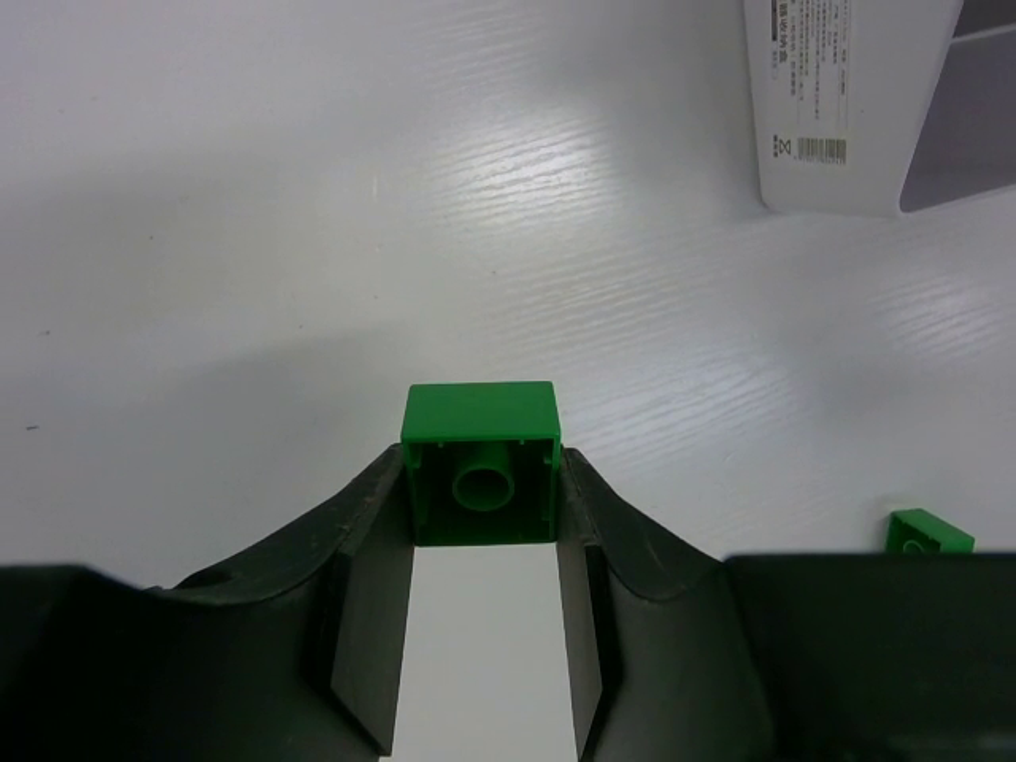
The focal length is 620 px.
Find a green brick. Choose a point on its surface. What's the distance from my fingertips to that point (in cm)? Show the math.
Where the fingertips would meet: pixel (485, 459), depth ≈ 14.9 cm
Green brick: pixel (481, 443), depth ≈ 13.1 cm
Forward = object depth - fingertip depth = 13.1 - 14.9 = -1.8 cm
Right of the fingertips ≈ 0.0 cm
Down from the fingertips ≈ -0.5 cm
Distance = √(forward² + right² + down²) = √((-1.8)² + 0.0² + (-0.5)²) = 1.9 cm
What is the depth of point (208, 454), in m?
0.236
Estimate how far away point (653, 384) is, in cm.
27.0
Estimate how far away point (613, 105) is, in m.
0.235
